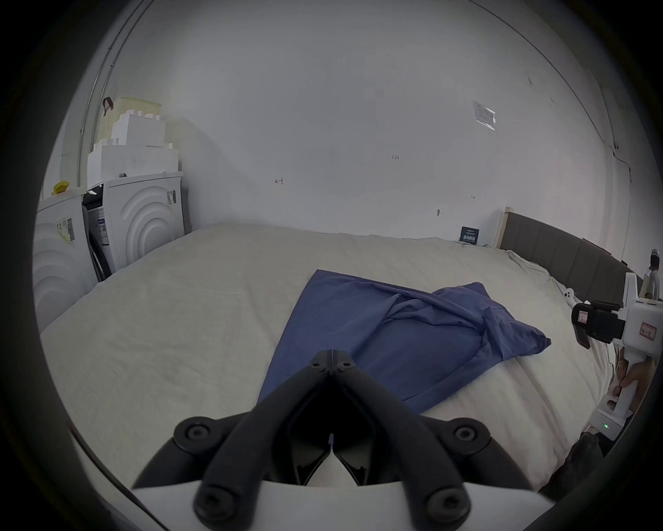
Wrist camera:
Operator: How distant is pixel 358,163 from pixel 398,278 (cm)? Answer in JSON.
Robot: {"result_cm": 72.0}
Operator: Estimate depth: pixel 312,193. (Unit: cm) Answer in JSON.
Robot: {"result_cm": 102.9}
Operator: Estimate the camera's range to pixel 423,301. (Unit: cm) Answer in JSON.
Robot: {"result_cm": 41.5}
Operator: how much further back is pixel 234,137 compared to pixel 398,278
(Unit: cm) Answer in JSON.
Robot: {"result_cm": 30.4}
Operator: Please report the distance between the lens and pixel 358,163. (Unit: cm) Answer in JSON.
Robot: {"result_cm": 97.0}
